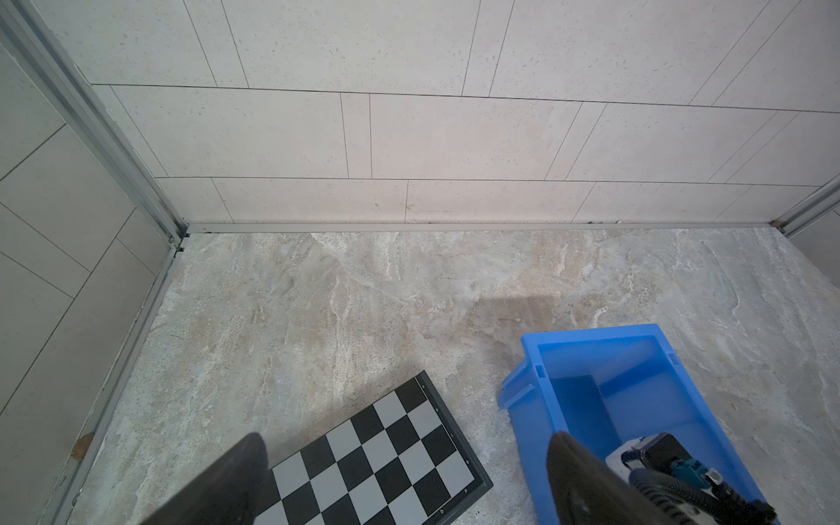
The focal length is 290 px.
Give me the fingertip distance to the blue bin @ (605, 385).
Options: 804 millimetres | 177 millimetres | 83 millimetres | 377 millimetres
377 millimetres
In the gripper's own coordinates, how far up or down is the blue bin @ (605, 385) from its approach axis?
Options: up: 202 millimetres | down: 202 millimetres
down: 202 millimetres
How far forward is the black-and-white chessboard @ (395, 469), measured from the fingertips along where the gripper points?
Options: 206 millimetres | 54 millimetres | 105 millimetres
105 millimetres
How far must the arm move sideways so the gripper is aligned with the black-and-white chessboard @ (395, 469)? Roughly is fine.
Left: 16 millimetres
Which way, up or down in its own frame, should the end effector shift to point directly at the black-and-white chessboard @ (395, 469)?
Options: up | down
down
